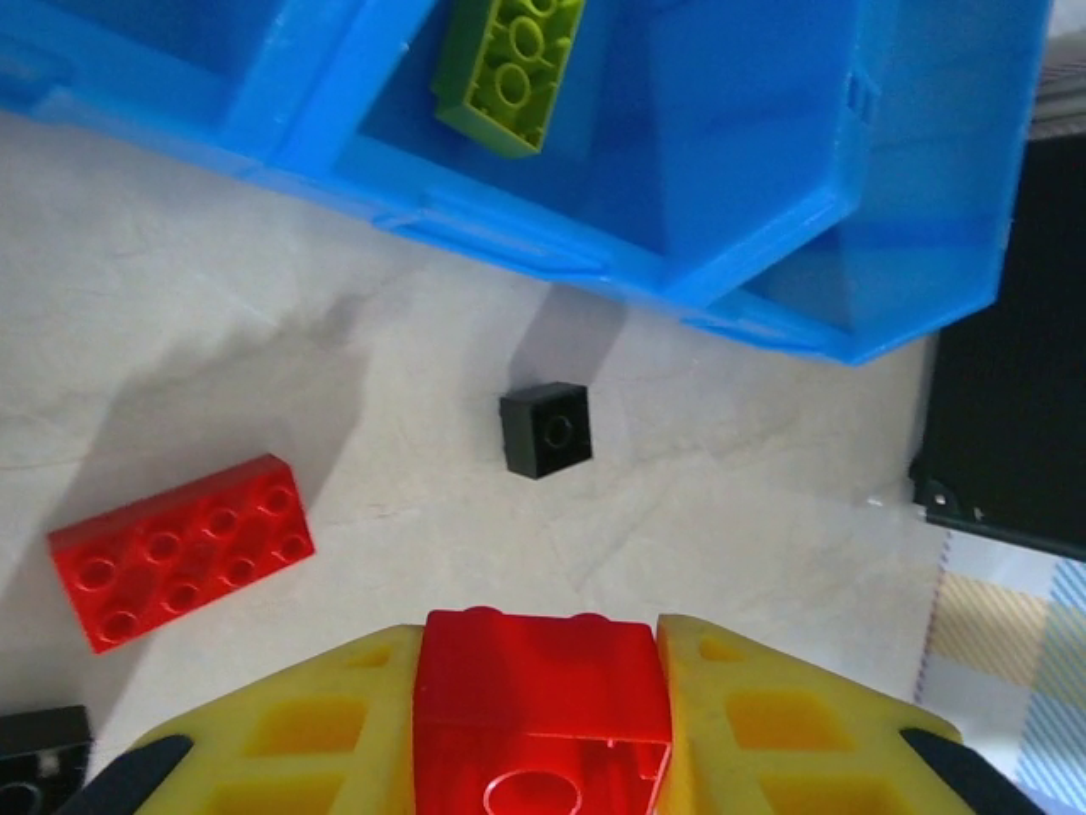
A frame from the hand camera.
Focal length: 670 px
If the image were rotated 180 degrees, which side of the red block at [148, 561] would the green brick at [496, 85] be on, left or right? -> left
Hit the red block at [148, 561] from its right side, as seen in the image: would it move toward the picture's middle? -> no
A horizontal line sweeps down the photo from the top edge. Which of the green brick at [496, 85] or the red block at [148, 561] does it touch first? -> the green brick
